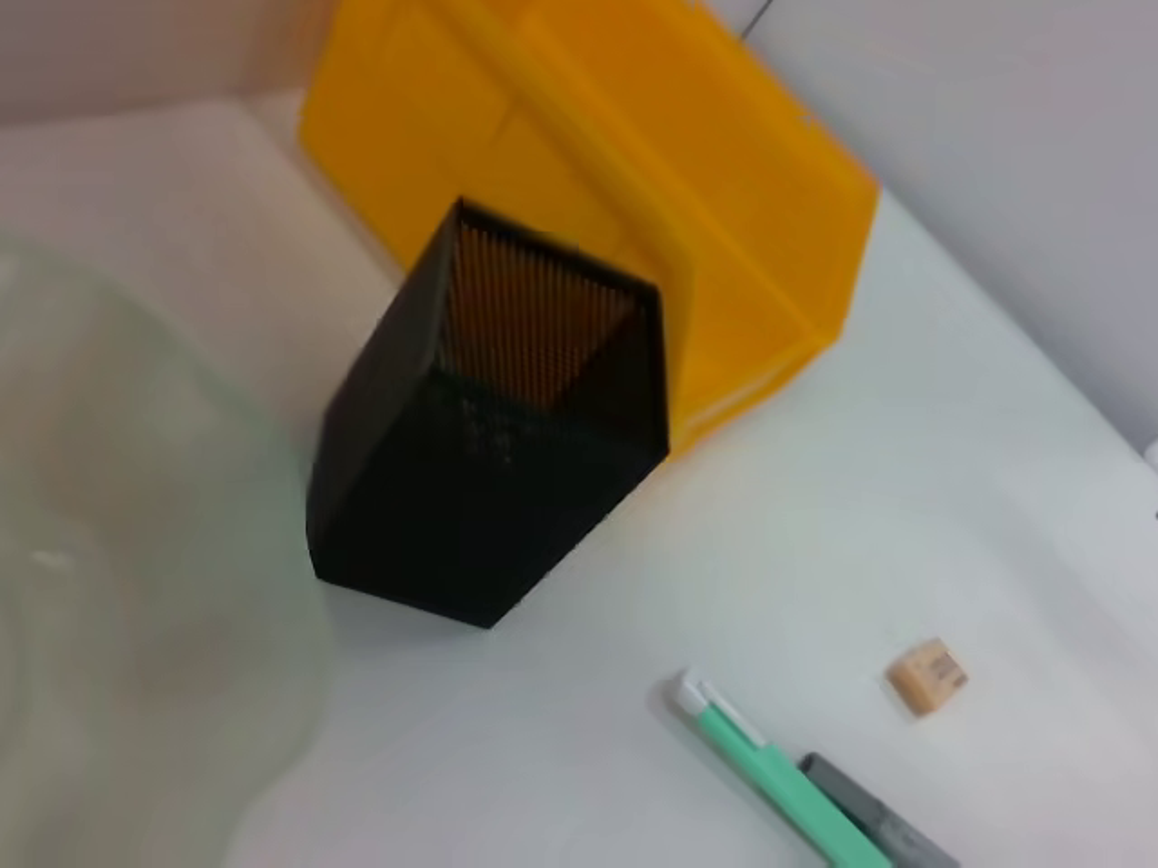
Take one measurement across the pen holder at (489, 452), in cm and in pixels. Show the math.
True size ≈ 12.9 cm
Opposite edges: (416, 609), (578, 253)
Apparent size = √((578 − 416)² + (609 − 253)²) = 391 px
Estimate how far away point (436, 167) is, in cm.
42.5
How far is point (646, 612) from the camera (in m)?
0.44
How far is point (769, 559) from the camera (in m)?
0.49
